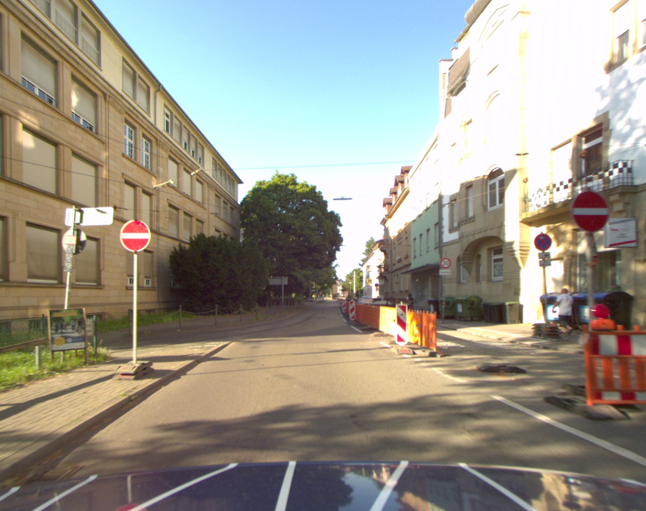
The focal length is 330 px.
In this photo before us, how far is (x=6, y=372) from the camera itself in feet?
19.4

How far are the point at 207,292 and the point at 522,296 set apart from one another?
18.8m

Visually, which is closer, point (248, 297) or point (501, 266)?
point (501, 266)

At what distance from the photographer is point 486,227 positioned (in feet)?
61.8

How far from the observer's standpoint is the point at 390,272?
148ft

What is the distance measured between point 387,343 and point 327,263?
90.1ft

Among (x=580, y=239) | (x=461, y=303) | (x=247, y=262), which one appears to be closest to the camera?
(x=580, y=239)

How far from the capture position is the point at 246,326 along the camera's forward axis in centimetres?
1788

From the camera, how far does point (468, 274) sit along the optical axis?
20.8 meters

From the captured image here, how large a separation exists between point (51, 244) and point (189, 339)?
8.12 meters

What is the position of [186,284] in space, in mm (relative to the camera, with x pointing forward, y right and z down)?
(22145, -9577, 2023)

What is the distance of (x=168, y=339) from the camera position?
12286 millimetres

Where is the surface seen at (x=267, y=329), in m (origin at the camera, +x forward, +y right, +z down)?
(16.57, -2.93, 3.82)

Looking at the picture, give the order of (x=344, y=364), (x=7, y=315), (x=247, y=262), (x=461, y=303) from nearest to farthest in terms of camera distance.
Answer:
(x=344, y=364), (x=7, y=315), (x=461, y=303), (x=247, y=262)

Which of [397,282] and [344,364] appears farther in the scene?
[397,282]

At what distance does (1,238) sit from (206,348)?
968cm

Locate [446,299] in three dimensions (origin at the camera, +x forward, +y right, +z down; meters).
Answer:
(23.59, 8.37, 3.10)

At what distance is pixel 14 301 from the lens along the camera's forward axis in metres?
11.9

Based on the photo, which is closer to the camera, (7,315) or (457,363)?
(457,363)

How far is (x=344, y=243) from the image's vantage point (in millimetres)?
46891

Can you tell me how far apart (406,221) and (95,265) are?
1148 inches

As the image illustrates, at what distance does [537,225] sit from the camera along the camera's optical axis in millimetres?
15736

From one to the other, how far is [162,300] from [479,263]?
21.2m
